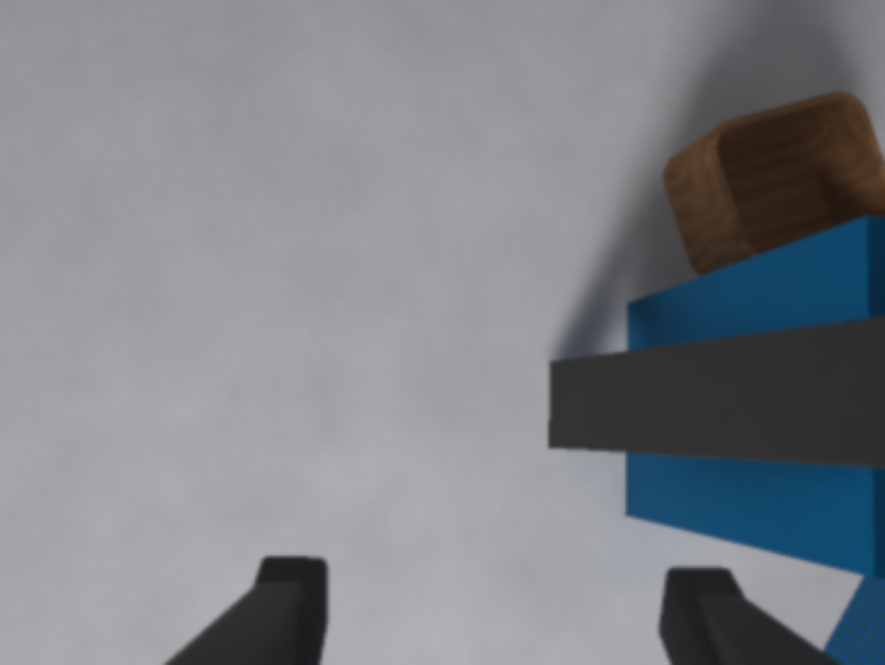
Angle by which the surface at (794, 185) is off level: 0 deg
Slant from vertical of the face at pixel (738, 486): 0 deg
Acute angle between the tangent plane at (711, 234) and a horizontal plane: 90 deg
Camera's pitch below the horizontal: 77 deg
